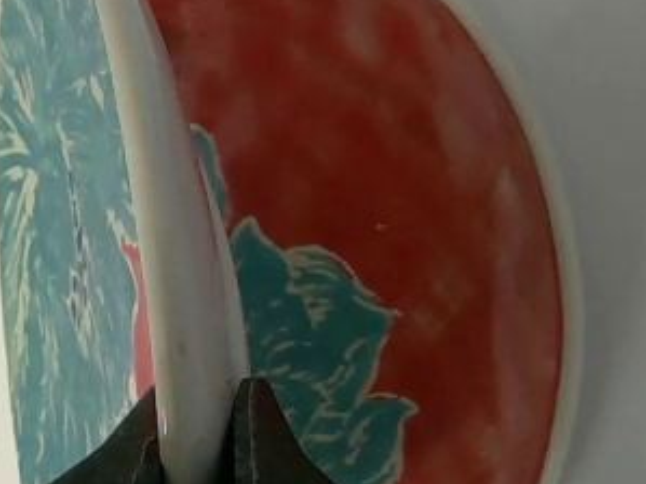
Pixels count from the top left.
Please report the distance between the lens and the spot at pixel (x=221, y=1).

0.254m.

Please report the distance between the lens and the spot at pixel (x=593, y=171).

0.199m.

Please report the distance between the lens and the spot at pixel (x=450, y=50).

0.200m.

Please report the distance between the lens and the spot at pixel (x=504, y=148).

0.194m.

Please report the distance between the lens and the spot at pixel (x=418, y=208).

0.219m.

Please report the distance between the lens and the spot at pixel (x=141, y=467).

0.097m.

